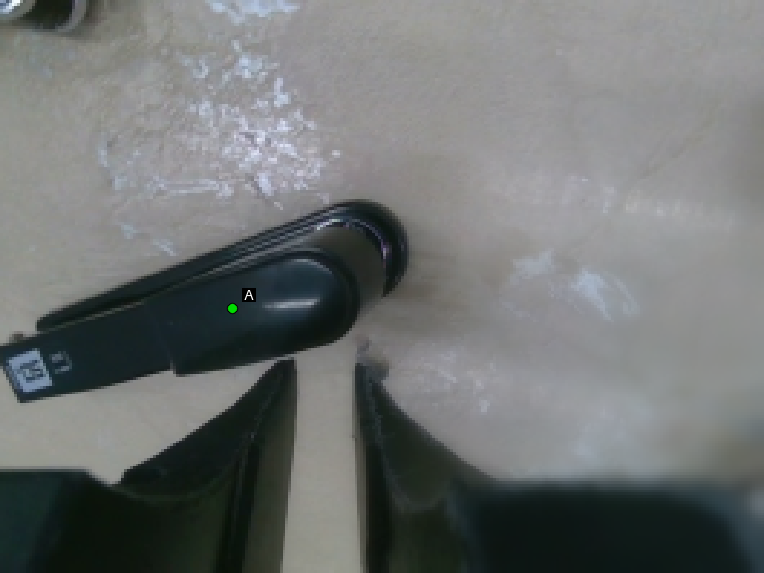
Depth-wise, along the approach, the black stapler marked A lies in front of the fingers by 0.2 inches.
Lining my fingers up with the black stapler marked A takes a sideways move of 0.9 inches left.
